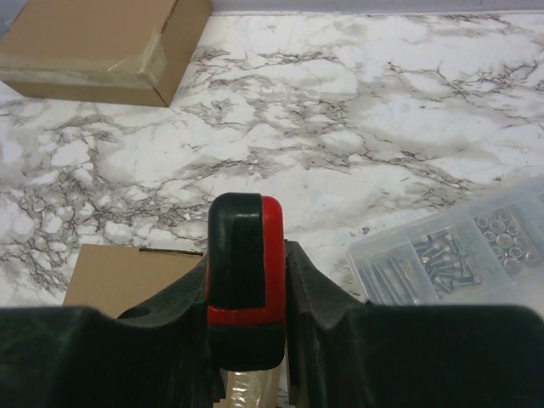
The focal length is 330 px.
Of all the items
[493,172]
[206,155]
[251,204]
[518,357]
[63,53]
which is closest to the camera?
[518,357]

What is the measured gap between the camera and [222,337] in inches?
3.36

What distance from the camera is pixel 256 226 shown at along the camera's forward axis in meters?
0.09

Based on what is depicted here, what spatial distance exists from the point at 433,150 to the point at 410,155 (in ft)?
0.08

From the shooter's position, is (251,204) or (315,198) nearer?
(251,204)

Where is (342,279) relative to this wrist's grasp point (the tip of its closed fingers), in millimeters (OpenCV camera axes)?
(67, 46, 152)

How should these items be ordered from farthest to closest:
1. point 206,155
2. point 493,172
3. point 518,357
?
point 206,155, point 493,172, point 518,357

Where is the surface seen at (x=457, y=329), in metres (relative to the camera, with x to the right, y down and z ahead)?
(0.018, 0.012, 0.033)

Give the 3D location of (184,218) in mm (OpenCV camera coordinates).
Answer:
(-97, 12, 359)

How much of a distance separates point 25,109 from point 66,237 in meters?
0.24

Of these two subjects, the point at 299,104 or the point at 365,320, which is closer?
the point at 365,320

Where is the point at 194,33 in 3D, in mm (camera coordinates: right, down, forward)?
(-110, -237, 453)

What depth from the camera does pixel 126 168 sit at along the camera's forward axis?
0.40 metres

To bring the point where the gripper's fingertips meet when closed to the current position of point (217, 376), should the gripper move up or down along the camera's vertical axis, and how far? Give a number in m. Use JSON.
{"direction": "down", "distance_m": 0.029}

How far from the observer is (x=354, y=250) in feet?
0.93

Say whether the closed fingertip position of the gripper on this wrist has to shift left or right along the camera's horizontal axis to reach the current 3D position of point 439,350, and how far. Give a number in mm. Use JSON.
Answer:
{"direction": "right", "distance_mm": 22}

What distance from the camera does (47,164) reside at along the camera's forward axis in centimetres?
43.3

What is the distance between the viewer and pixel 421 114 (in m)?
0.35

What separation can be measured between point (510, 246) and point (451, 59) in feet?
0.72

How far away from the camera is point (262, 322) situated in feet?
0.28

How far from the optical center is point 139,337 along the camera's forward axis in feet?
0.15

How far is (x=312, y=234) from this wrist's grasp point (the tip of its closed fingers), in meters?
0.18

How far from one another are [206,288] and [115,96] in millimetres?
424

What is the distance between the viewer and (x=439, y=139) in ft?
1.10

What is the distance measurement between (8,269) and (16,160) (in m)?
0.16

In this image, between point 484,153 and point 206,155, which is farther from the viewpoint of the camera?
point 206,155

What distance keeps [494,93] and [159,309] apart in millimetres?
396
